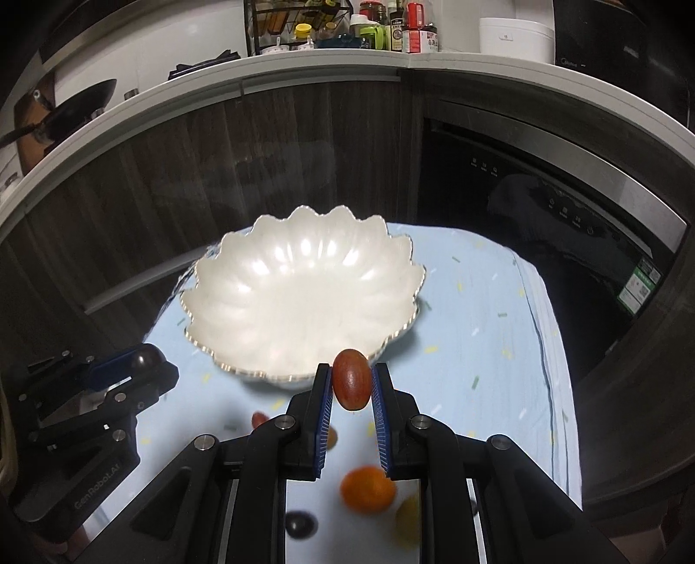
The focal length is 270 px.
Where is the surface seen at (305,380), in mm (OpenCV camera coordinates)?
(-35, 64, 202)

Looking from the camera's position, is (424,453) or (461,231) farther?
(461,231)

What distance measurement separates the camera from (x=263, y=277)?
0.375 metres

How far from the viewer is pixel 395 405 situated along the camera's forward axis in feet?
0.294

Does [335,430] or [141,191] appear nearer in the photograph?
[335,430]

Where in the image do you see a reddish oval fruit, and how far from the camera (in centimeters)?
[352, 385], 11.1 centimeters

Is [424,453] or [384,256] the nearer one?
[424,453]

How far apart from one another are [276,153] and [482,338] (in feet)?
1.679

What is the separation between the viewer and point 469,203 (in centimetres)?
52.2

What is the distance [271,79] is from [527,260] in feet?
2.009

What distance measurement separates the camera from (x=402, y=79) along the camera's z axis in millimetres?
465

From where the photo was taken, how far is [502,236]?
476 millimetres

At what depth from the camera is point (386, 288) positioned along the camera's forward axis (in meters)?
0.335

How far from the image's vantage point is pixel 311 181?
57.0cm

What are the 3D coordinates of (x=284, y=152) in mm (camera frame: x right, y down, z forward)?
(-138, -310, 495)

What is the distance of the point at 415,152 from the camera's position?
59.6 centimetres

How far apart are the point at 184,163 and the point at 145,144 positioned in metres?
0.102

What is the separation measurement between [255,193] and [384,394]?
558 millimetres
